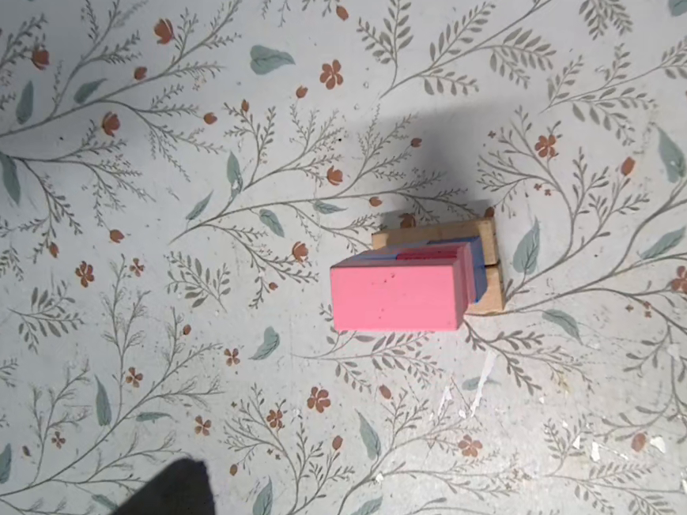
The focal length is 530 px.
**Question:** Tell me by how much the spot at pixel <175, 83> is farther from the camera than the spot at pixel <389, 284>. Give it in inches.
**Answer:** 5.6 in

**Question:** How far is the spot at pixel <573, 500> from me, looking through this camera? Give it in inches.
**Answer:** 12.6 in

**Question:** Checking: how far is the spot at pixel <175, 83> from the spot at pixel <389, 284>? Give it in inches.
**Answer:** 9.1 in

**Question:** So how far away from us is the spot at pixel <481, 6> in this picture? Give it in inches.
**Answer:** 11.5 in

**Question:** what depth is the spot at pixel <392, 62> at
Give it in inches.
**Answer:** 12.7 in

